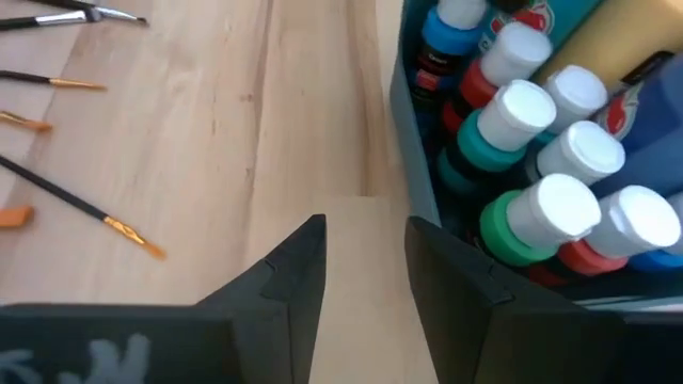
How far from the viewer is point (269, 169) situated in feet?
0.763

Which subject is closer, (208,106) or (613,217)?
(613,217)

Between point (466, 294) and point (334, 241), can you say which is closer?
point (466, 294)

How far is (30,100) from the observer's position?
0.227 metres

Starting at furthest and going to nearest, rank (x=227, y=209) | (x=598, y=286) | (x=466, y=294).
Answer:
1. (x=227, y=209)
2. (x=598, y=286)
3. (x=466, y=294)

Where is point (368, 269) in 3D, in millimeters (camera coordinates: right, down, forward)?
(19, 47, 215)

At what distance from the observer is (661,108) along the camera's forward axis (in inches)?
5.53

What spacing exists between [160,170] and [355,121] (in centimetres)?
13.9

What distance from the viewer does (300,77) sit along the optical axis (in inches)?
10.61

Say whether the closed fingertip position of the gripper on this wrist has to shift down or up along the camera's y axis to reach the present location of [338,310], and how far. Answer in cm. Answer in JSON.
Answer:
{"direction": "down", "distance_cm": 5.0}

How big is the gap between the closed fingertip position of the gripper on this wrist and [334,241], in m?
0.111

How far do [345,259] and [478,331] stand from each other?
15.7 centimetres

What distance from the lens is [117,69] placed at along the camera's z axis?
9.71 inches

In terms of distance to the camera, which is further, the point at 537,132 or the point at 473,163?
the point at 473,163

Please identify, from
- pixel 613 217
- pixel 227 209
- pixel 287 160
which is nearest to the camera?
pixel 613 217

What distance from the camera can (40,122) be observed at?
220 mm

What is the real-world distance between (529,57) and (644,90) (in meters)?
0.049

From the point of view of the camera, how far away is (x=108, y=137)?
22.4cm

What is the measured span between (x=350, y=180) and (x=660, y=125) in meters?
0.159

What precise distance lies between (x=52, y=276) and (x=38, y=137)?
0.308 feet

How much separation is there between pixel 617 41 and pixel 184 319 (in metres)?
0.210

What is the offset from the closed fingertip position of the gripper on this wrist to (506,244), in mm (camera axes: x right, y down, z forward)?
(63, 4, 43)

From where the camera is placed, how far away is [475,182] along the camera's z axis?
7.34 inches

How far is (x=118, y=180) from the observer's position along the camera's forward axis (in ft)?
0.700

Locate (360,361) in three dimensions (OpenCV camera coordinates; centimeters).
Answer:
(1.2, 9.4, 19.2)

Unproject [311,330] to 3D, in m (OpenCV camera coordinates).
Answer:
(-0.007, 0.033, 0.085)

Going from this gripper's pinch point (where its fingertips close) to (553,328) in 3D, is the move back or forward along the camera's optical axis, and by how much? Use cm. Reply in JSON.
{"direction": "back", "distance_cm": 6.7}
